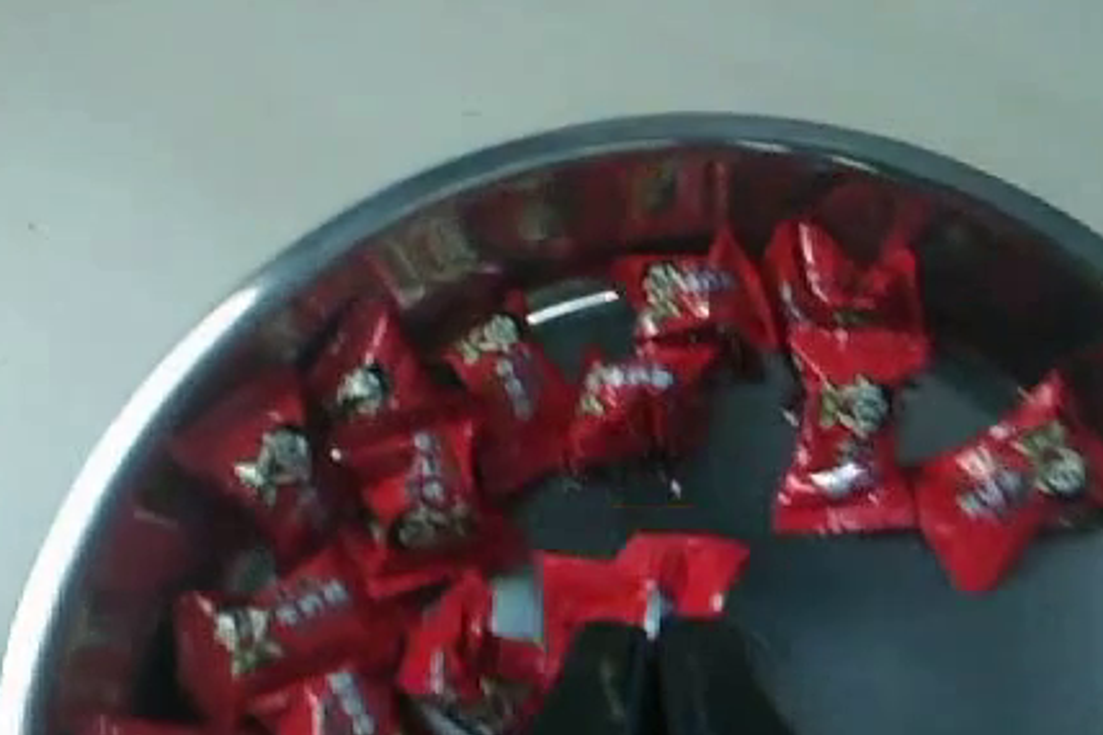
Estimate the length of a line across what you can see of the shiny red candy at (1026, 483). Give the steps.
True size ≈ 3.9 cm
Endpoints: (933, 550), (1095, 436)
Size in pixels = √((1095 - 933)² + (550 - 436)²) = 198 px
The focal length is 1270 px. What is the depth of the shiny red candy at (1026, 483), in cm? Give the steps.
Distance = focal length · true size / size in pixels = 1270 · 3.9 / 198 = 25.0 cm
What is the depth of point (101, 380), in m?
0.291
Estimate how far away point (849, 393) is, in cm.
25.6
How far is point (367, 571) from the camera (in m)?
0.259
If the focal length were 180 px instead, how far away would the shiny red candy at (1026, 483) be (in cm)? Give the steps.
Distance = focal length · true size / size in pixels = 180 · 3.9 / 198 = 3.5 cm
